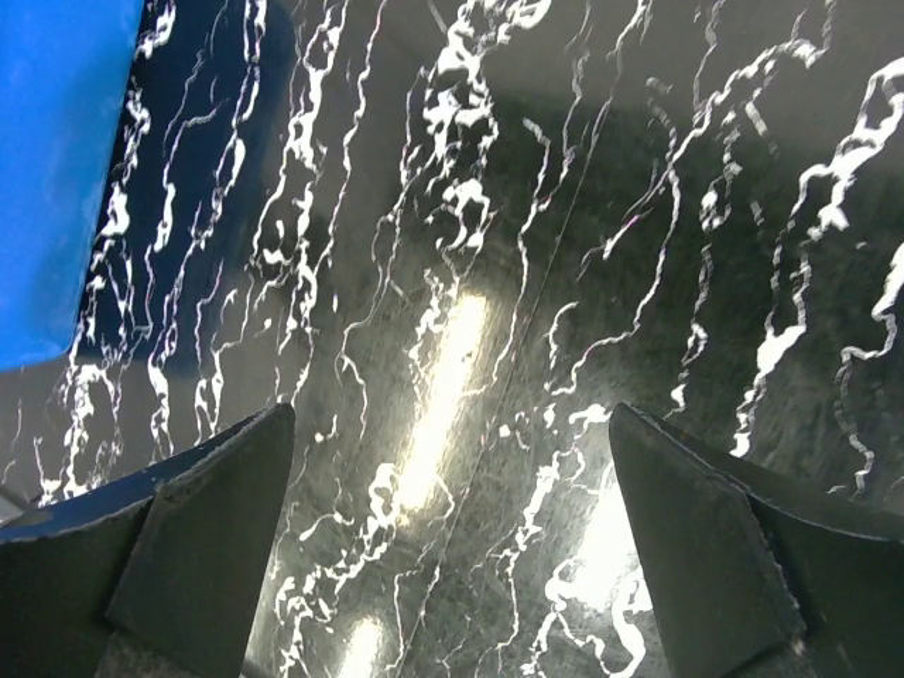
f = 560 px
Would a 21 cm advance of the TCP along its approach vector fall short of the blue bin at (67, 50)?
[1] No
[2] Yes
[2] Yes
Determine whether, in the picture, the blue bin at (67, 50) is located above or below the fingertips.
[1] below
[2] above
[2] above
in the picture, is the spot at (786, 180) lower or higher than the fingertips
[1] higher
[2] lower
[1] higher
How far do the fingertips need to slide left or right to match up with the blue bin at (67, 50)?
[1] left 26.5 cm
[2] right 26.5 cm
[1] left 26.5 cm
